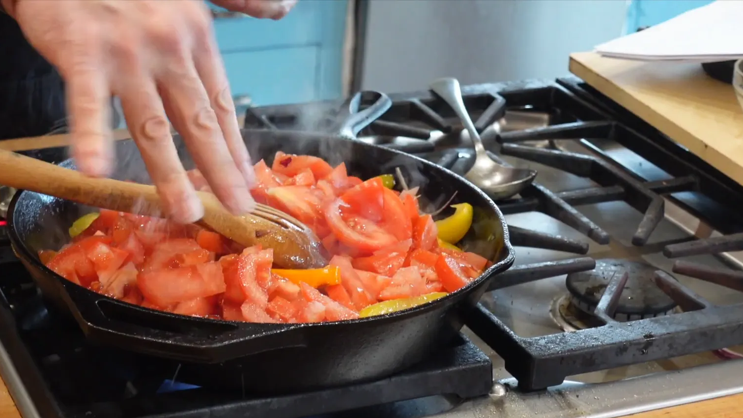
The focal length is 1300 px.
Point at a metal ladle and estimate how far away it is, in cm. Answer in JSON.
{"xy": [485, 161], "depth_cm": 106.2}
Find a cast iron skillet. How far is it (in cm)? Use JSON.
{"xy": [272, 342], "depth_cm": 71.4}
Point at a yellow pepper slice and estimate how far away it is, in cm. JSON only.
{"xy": [398, 304], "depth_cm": 80.4}
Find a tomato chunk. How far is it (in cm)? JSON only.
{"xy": [182, 283], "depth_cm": 78.1}
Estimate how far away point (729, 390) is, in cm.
83.1
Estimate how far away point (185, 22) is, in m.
0.731
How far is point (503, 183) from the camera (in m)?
1.034
